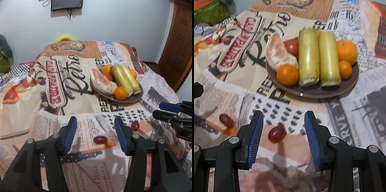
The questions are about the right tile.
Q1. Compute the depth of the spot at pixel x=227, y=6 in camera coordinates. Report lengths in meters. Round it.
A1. 1.23 m

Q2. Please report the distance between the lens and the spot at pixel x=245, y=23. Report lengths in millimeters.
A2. 413 mm

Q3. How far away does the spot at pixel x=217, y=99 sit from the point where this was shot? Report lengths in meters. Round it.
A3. 0.25 m

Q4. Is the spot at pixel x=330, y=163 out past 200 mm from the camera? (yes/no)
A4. no

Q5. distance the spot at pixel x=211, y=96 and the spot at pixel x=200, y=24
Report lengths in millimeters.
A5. 592 mm

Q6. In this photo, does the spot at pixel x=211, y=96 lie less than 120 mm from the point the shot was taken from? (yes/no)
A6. no

